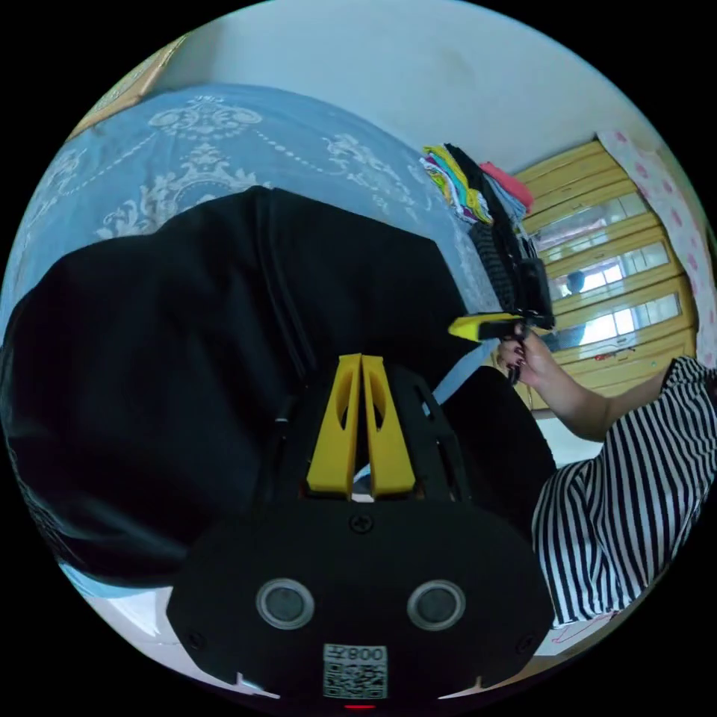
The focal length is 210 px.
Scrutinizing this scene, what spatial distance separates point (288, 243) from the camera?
0.226m

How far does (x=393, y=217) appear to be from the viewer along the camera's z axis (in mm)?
445

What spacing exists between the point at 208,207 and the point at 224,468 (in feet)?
0.882

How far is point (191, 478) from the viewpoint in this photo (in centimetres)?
13.4

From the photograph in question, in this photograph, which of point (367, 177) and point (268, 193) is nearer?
point (268, 193)

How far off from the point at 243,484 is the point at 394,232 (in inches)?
18.99

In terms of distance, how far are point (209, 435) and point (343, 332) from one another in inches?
7.53

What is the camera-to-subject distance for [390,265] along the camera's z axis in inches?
13.90

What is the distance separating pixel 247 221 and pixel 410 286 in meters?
0.294

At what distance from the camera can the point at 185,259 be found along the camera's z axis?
0.471ft

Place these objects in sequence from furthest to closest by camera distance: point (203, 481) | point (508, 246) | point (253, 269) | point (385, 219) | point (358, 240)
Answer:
point (508, 246)
point (385, 219)
point (358, 240)
point (253, 269)
point (203, 481)

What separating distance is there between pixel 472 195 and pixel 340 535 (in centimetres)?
117.7

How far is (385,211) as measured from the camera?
0.430 metres

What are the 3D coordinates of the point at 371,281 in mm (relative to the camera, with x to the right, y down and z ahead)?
(15, -130, 314)

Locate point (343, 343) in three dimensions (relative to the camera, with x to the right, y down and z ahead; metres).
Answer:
(-0.023, -0.026, 0.264)

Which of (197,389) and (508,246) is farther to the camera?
(508,246)

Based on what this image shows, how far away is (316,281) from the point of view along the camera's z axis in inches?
9.79

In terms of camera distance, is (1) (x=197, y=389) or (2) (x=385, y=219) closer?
(1) (x=197, y=389)

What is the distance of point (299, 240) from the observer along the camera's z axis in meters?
0.237

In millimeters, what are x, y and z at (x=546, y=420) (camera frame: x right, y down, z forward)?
(1808, 550, 1546)

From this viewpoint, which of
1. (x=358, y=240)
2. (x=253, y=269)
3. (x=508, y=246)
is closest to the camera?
(x=253, y=269)

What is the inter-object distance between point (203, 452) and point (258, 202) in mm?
281

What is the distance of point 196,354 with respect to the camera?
0.517 ft
